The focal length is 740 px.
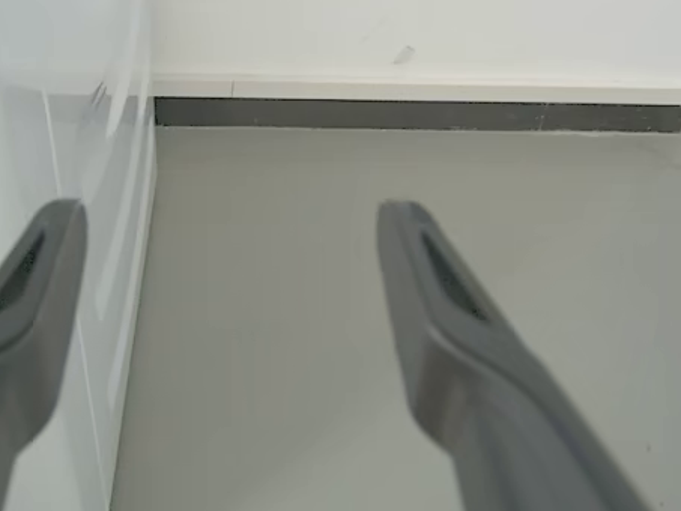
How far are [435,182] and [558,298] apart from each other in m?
0.207

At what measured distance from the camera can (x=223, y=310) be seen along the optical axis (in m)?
0.731

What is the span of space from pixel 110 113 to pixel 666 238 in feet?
2.098

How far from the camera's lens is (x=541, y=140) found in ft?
3.268

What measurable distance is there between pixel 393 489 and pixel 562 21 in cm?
59.9

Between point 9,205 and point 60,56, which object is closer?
point 9,205

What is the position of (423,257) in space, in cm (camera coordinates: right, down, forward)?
(1.1, 0.0, 10.3)

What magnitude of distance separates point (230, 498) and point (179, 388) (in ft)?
0.375

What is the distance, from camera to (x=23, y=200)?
287 millimetres

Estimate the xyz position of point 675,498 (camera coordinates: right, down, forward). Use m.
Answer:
(0.252, 0.183, 0.629)

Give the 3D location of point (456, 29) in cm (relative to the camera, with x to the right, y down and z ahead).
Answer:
(13.8, -27.4, 90.8)

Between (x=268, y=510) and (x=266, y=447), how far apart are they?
55 mm

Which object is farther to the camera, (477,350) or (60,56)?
(60,56)

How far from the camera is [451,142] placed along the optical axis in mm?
975

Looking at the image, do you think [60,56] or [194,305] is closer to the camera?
[60,56]

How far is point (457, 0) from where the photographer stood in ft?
2.900

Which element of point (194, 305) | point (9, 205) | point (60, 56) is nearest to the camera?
point (9, 205)

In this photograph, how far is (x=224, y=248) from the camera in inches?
31.35

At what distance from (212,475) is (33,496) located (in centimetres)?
19.3

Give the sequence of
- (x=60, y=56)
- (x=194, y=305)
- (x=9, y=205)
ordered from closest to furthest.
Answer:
1. (x=9, y=205)
2. (x=60, y=56)
3. (x=194, y=305)

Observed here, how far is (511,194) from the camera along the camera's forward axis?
90.7cm

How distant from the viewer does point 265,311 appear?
0.736m

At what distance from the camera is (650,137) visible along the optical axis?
102.0 centimetres
